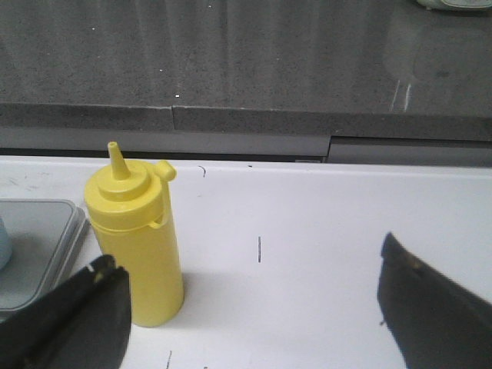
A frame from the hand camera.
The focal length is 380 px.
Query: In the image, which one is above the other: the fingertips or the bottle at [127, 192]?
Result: The bottle at [127, 192] appears above the fingertips in the image.
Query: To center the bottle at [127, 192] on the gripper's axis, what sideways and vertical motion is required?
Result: Shift 0.087 m to the left and 0.035 m down.
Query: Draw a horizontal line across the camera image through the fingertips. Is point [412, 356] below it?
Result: Yes.
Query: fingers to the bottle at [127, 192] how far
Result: 0.177 m in a straight line.
